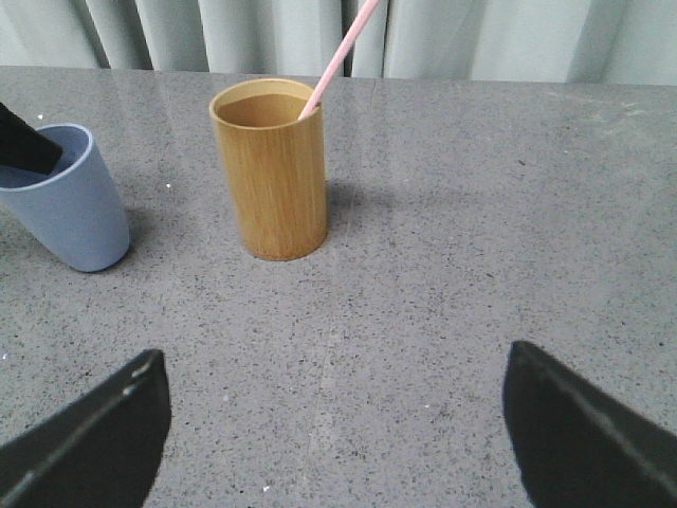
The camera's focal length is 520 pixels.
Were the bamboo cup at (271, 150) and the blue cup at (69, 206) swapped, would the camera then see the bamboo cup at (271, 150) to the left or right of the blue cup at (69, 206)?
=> Left.
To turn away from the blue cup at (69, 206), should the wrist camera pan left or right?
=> Right.
